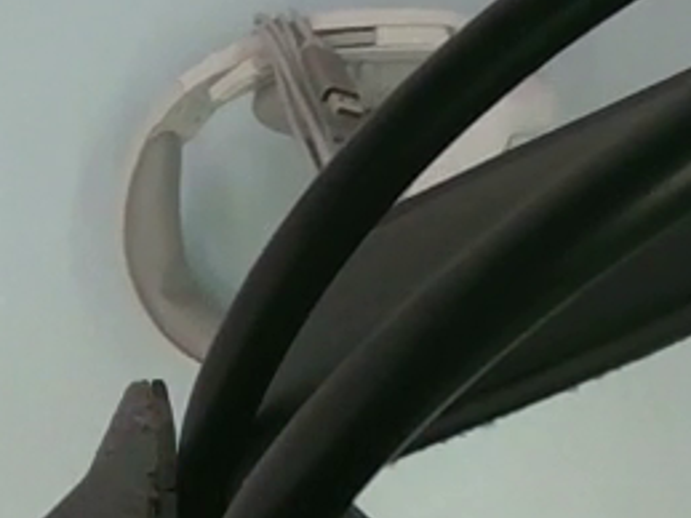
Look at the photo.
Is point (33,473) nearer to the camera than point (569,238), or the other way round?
Point (569,238)
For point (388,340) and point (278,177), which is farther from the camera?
Point (278,177)
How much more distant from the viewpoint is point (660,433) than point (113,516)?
40.4 cm
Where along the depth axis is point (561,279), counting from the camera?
8.0 cm
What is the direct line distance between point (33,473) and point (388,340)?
51.7 cm
